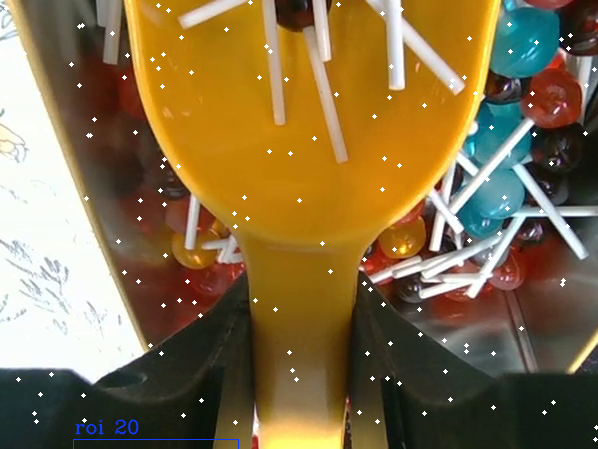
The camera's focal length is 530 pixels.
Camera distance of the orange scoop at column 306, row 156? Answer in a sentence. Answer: Judging by eye, the orange scoop at column 306, row 156 is 4.1 in from the camera.
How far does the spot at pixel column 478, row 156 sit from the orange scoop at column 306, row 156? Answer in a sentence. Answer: The distance of the orange scoop at column 306, row 156 from the spot at pixel column 478, row 156 is about 2.0 in.
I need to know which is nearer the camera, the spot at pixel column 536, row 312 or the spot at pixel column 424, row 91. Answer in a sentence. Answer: Of the spot at pixel column 536, row 312 and the spot at pixel column 424, row 91, the camera is closer to the spot at pixel column 424, row 91.
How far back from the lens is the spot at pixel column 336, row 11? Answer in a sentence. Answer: Seen from the camera, the spot at pixel column 336, row 11 lies at a depth of 4.0 in.
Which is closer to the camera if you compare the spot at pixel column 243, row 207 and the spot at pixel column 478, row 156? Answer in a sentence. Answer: Of the spot at pixel column 243, row 207 and the spot at pixel column 478, row 156, the shallower in depth is the spot at pixel column 243, row 207.
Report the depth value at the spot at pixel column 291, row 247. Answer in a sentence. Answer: Along the camera's viewing axis, the spot at pixel column 291, row 247 is 3.9 in out.
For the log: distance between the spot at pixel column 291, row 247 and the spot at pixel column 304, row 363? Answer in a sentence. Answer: The straight-line distance between the spot at pixel column 291, row 247 and the spot at pixel column 304, row 363 is 1.1 in.
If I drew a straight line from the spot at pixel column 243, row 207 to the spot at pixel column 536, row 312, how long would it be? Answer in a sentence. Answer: The direct distance between the spot at pixel column 243, row 207 and the spot at pixel column 536, row 312 works out to 4.1 in.
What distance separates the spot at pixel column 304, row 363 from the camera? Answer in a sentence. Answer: The estimated depth of the spot at pixel column 304, row 363 from the camera is 4.4 in.
